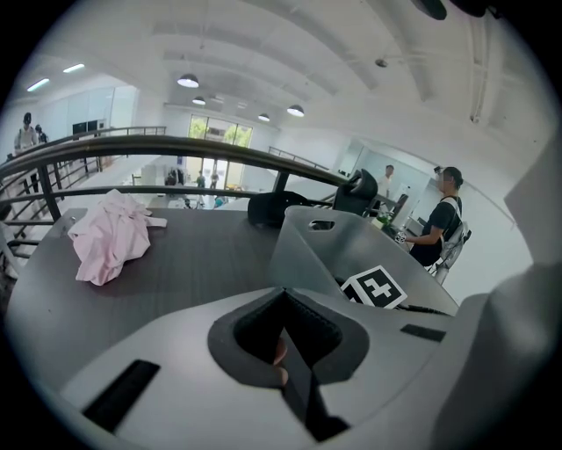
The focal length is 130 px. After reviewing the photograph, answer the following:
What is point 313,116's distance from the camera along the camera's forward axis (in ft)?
13.430

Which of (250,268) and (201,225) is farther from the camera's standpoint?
(201,225)

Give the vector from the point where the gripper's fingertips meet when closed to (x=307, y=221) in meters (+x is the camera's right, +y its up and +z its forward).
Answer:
(0.038, 0.058, 0.134)

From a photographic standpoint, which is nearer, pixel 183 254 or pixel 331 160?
pixel 183 254

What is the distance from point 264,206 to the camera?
58.7cm

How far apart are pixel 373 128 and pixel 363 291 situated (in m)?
4.286

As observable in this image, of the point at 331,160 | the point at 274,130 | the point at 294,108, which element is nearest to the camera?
the point at 294,108

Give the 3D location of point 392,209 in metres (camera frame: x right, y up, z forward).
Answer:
(2.304, 0.290, 2.343)

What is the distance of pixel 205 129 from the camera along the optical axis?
15.716 ft

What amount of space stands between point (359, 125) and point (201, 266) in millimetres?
4586

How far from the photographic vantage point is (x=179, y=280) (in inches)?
9.49

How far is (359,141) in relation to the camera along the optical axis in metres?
4.055

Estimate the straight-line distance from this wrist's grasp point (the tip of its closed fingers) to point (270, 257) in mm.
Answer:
302

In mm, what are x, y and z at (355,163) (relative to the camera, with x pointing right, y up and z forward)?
(2829, 2374, 4588)

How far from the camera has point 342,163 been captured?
13.892ft

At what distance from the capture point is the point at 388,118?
7.494ft

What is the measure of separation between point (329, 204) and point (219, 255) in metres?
0.982

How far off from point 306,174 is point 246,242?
56.0 cm

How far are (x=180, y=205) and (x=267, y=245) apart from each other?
501.5 centimetres

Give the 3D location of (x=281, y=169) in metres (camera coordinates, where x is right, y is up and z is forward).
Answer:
(-0.010, 0.287, 0.674)

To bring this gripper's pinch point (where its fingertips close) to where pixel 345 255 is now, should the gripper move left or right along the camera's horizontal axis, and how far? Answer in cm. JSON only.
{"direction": "right", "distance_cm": 15.7}

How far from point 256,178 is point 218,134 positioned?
287.9 centimetres

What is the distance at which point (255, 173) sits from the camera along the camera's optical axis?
6.014 metres

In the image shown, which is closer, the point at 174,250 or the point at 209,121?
the point at 174,250

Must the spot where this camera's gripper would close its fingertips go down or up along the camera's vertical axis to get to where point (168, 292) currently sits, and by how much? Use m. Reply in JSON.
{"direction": "down", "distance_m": 0.093}

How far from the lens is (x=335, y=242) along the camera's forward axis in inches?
12.46

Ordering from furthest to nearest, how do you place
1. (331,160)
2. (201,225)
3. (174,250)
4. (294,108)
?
1. (331,160)
2. (294,108)
3. (201,225)
4. (174,250)
